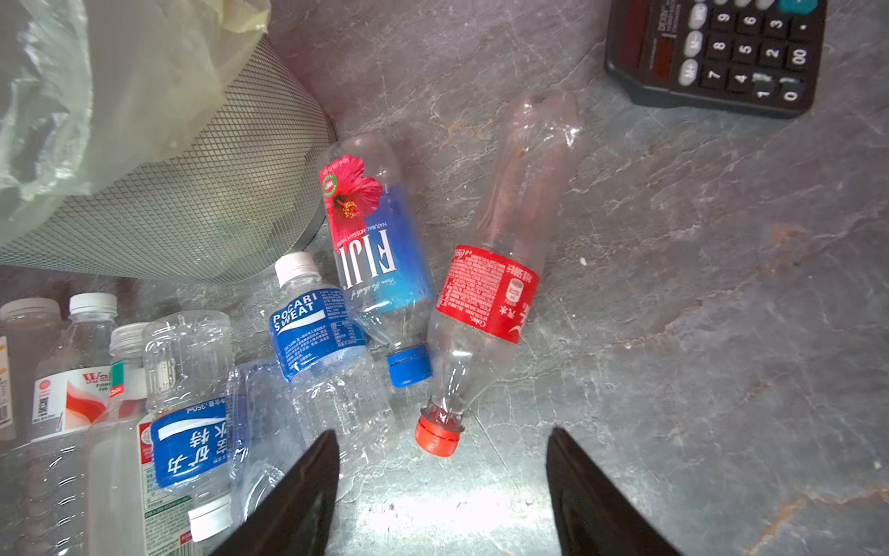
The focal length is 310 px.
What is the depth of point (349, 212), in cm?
22.4
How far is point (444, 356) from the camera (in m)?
0.204
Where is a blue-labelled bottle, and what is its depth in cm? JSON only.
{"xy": [378, 249], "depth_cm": 21.4}
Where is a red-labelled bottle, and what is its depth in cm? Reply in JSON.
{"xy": [479, 315], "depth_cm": 19.4}
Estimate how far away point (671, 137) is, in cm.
24.2
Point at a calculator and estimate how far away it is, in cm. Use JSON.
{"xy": [727, 54], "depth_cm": 22.3}
